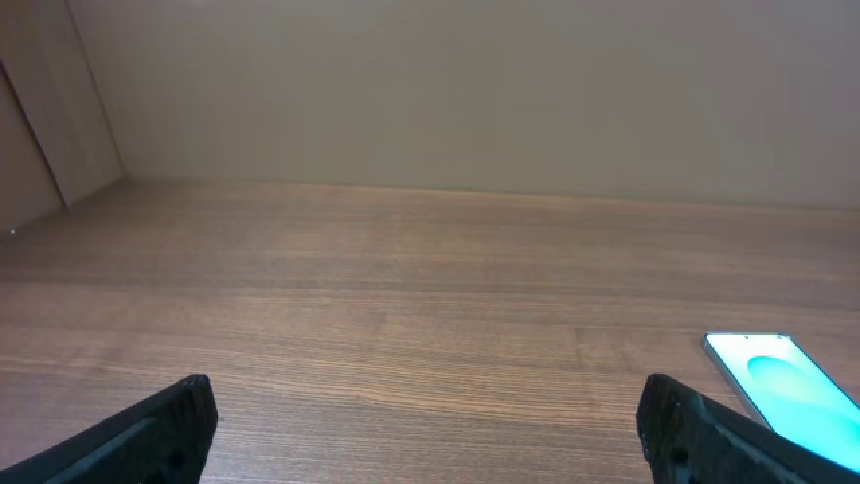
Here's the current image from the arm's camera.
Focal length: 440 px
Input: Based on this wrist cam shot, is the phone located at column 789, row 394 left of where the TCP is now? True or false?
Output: False
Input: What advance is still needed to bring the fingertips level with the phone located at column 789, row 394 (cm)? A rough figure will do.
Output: 15 centimeters
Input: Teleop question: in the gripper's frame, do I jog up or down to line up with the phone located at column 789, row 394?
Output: Down
